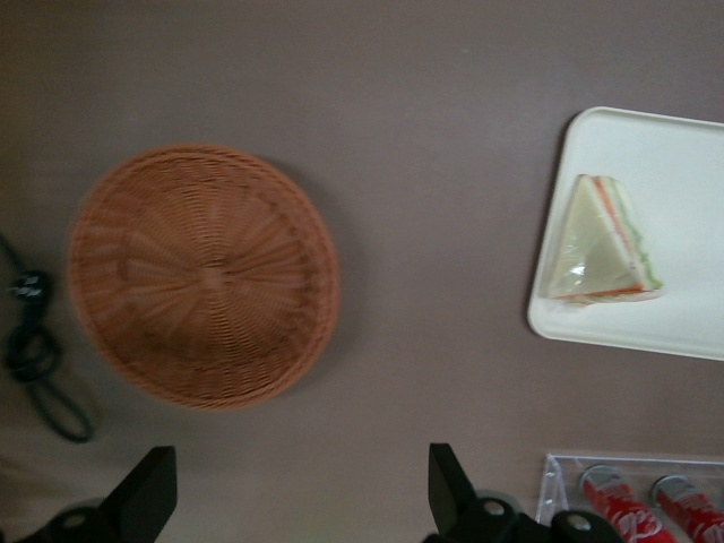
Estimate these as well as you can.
Prompt: please estimate depth for the spot at pixel (x=451, y=182)
Answer in centimetres. Round it. Leave out the unit.
Response: 50

Prompt: please estimate depth for the spot at pixel (x=224, y=453)
Answer in centimetres. Round it. Leave out the unit.
Response: 57

Prompt: please estimate depth for the spot at pixel (x=37, y=342)
Answer in centimetres. Round it. Leave out the unit.
Response: 54

